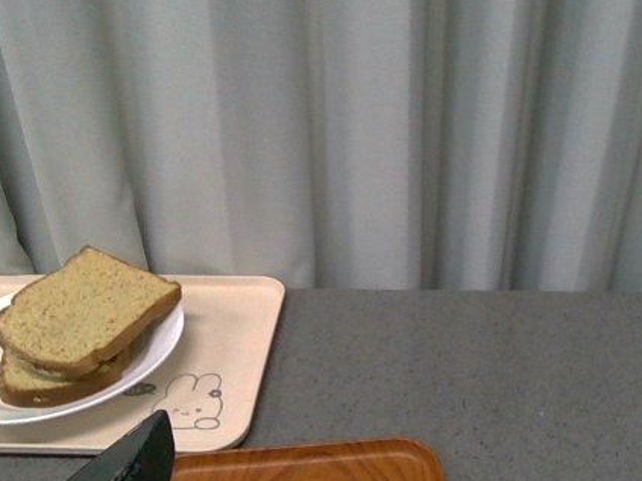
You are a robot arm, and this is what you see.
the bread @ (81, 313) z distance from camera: 523 mm
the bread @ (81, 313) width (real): 129 mm
